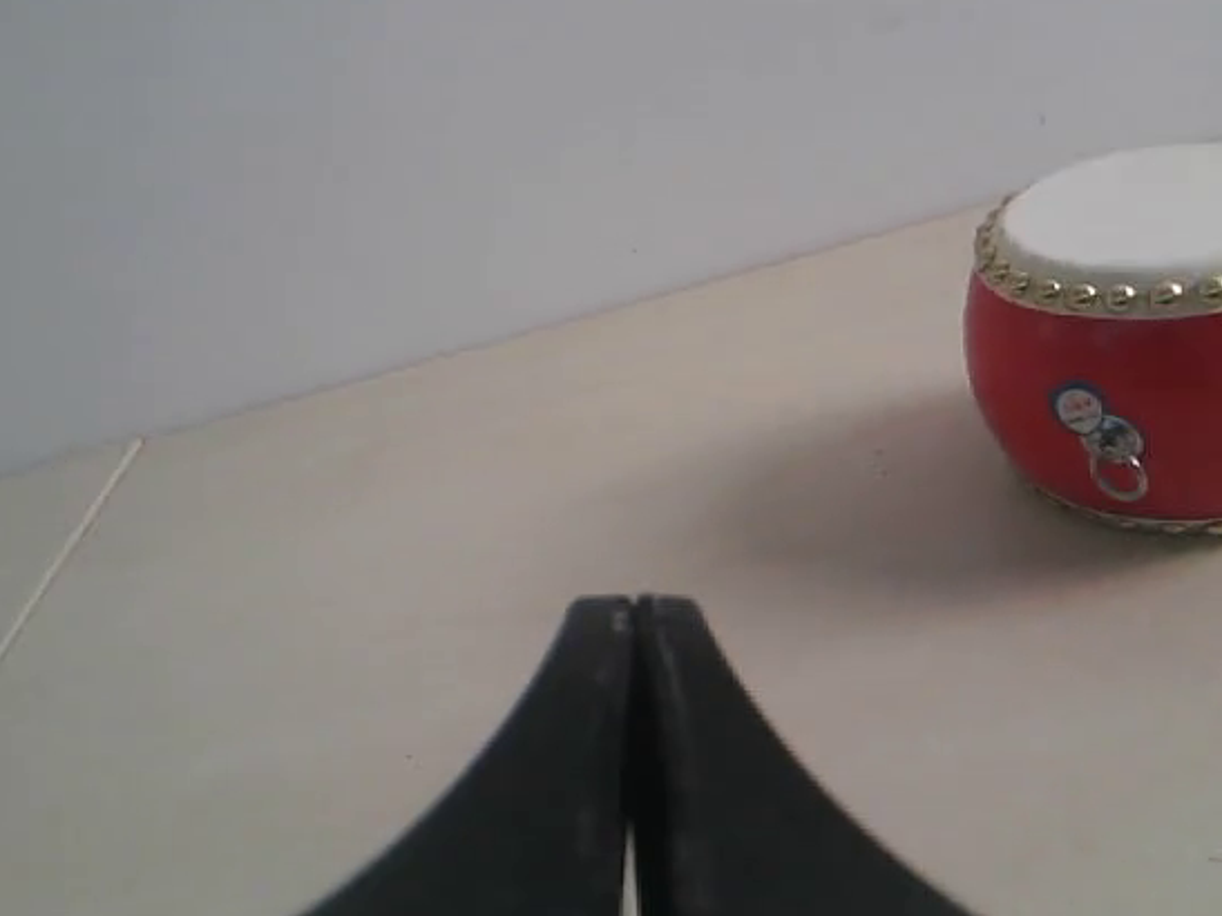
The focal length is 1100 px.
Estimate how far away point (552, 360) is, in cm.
65.7
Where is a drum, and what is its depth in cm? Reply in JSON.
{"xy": [1160, 300], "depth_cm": 34.1}
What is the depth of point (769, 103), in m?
0.631
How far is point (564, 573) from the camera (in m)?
0.476
